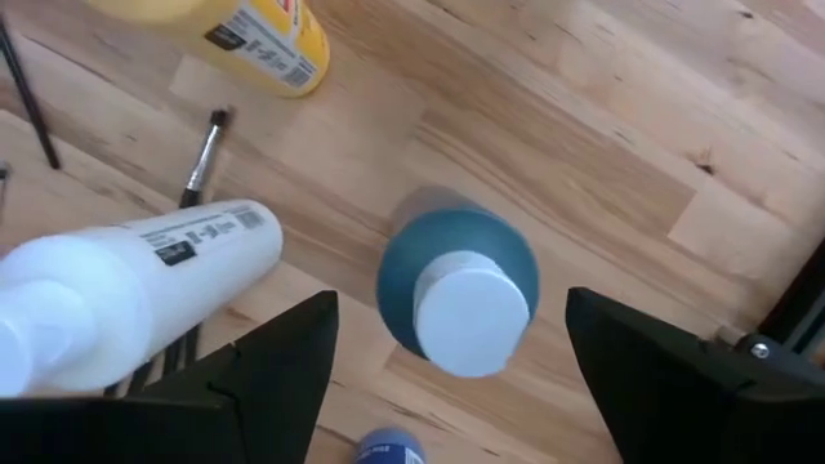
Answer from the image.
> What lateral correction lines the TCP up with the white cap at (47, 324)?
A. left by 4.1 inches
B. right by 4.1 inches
A
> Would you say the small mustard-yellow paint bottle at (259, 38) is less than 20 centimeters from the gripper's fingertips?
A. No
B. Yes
B
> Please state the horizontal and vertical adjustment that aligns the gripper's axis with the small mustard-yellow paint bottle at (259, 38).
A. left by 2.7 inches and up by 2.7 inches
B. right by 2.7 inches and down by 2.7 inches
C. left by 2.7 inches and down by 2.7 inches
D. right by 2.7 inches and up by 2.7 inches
A
